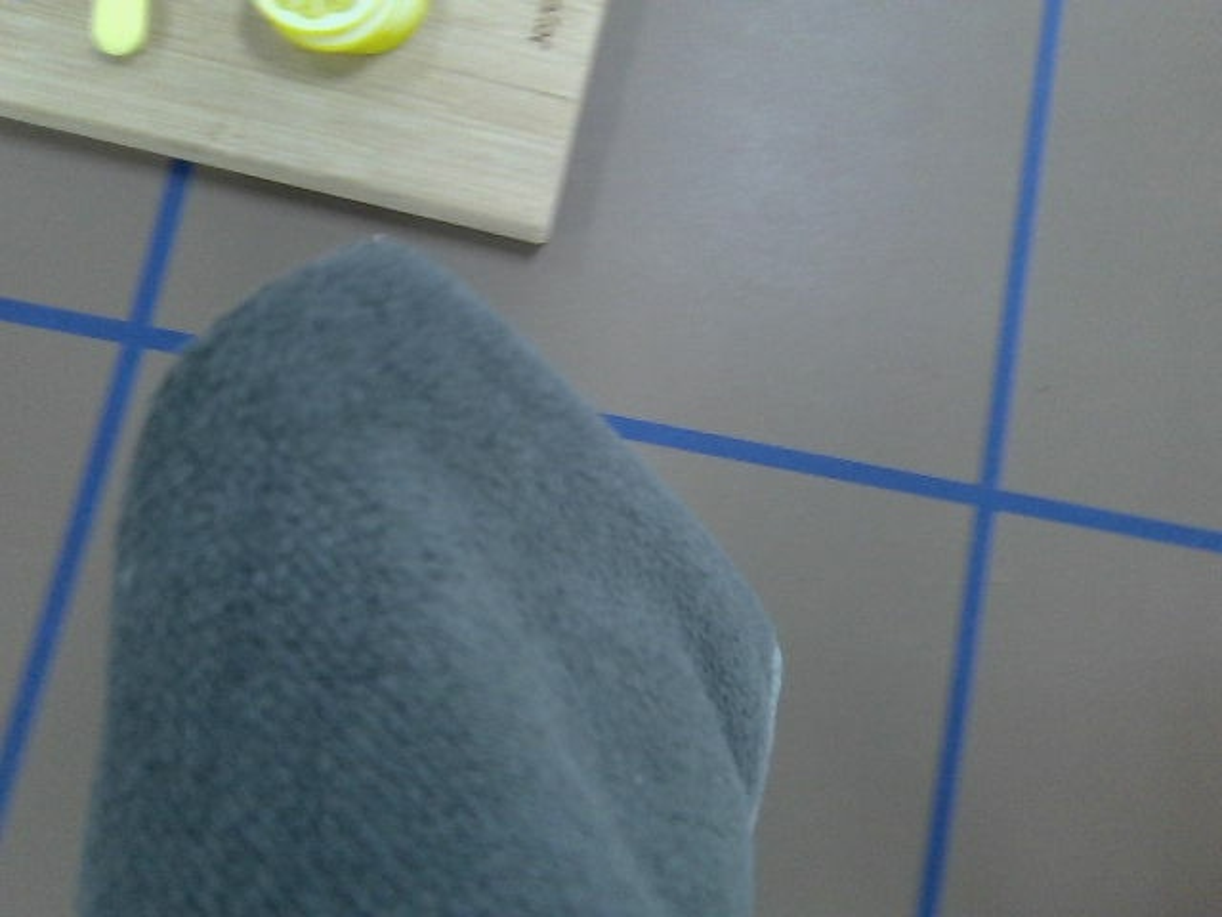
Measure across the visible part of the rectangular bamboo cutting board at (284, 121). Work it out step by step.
True size ≈ 24.3 cm
Opposite edges: (27, 121), (577, 121)
Apparent size = 577 - 27 = 550 px
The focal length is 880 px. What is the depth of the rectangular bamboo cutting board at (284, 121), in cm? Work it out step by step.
Depth = focal length * true size / apparent size = 880 * 24.3 / 550 = 38.9 cm
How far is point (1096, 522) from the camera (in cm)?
42.6
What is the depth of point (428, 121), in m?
0.396
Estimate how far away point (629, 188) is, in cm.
41.7
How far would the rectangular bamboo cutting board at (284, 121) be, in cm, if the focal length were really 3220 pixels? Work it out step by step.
Depth = focal length * true size / apparent size = 3220 * 24.3 / 550 = 142.3 cm
